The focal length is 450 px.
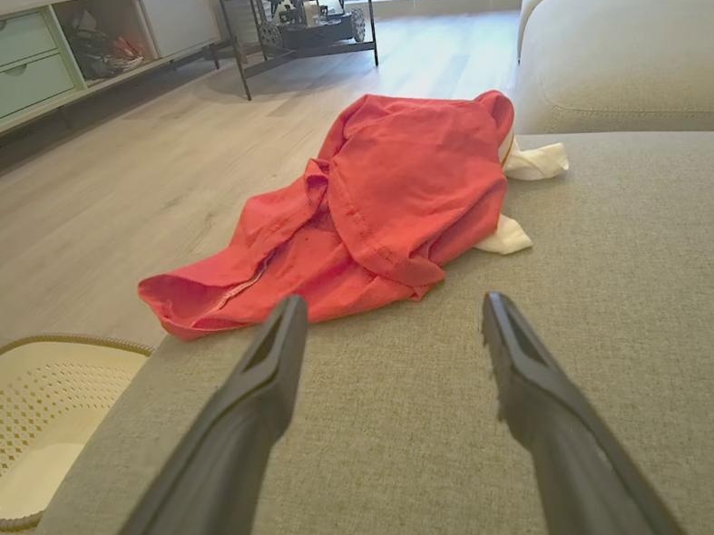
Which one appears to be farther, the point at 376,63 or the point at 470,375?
the point at 376,63

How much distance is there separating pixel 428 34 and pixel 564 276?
262.3 centimetres

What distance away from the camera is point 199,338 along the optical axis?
11.31 inches

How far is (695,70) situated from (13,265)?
4.774 ft

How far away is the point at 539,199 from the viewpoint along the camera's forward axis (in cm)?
31.9

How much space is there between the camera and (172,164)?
1470 millimetres

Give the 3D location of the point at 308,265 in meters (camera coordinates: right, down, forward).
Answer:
(-0.031, -0.002, 0.294)

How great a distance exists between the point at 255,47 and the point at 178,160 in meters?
1.304

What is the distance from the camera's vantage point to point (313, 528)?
0.184 metres

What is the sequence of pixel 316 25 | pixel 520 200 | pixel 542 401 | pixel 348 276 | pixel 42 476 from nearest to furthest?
pixel 542 401 < pixel 348 276 < pixel 520 200 < pixel 42 476 < pixel 316 25

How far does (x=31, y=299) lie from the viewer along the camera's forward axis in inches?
39.53

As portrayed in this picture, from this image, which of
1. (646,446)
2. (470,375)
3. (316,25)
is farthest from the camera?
(316,25)

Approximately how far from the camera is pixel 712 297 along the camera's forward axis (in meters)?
0.220

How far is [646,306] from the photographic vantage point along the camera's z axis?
22.5 centimetres

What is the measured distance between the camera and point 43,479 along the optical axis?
0.672 metres

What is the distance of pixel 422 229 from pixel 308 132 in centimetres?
133.8

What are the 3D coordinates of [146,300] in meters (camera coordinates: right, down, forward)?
(-0.140, 0.022, 0.309)

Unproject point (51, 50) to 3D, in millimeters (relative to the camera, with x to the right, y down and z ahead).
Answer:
(-1143, -811, 1651)

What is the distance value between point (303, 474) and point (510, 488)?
0.087 metres

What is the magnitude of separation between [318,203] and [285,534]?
0.627 feet

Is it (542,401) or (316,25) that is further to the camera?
(316,25)

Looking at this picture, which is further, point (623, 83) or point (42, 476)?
point (42, 476)

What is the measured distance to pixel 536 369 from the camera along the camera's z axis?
3.05 inches
